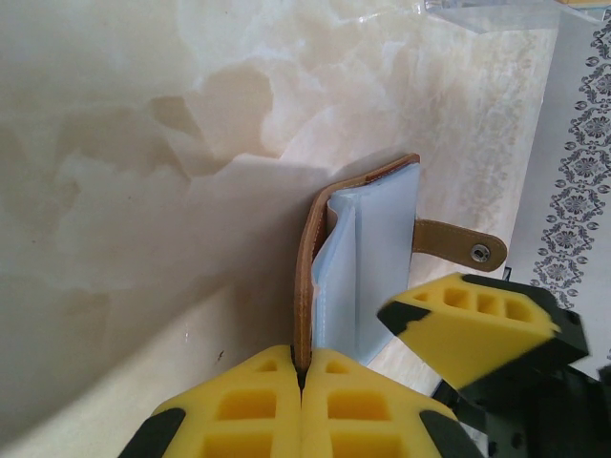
The card holder at (368, 248) or the spot at (514, 216), farther from camera? Tell me briefly.
Answer: The spot at (514, 216), by depth.
Tell me the distance from the viewpoint to the spot at (221, 104). Tell me briefly.
Answer: That's 3.9 inches.
How far into the scene is the spot at (126, 15), counting from the camera? Tell me briefly.
Answer: 2.9 inches, roughly.
From this vantage point, how far off is the spot at (516, 309)? Tell me briefly.
Answer: It's 6.1 inches away.
